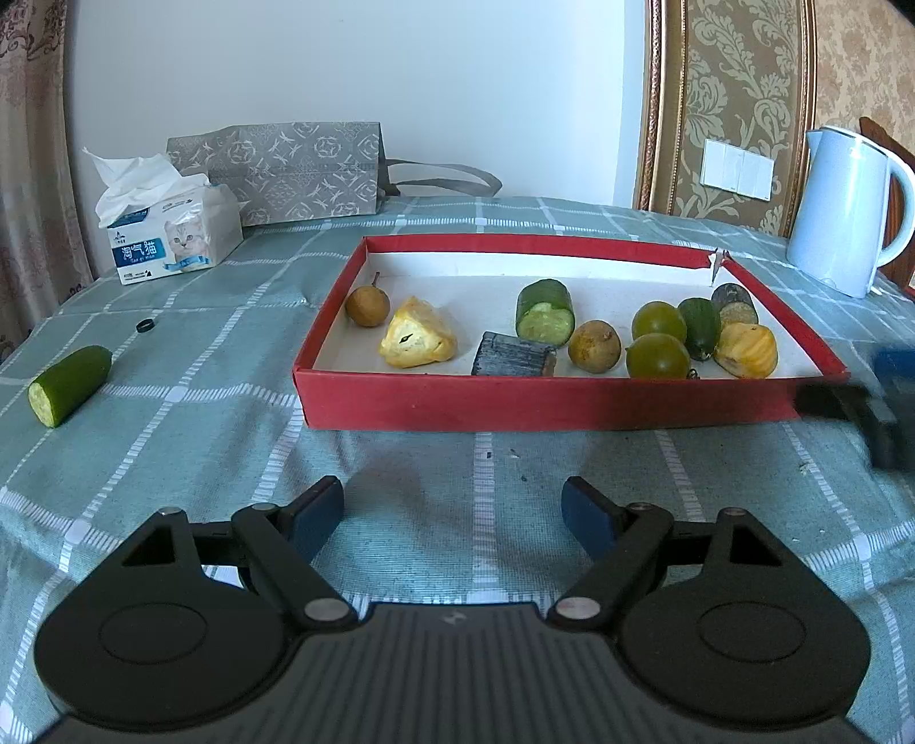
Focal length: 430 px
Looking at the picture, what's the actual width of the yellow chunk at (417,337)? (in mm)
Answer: 38
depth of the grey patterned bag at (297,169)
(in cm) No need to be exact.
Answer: 44
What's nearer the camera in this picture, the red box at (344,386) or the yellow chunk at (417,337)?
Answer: red box
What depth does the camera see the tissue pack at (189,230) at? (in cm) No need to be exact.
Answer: 34
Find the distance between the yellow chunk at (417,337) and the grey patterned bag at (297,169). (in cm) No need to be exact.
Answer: 37
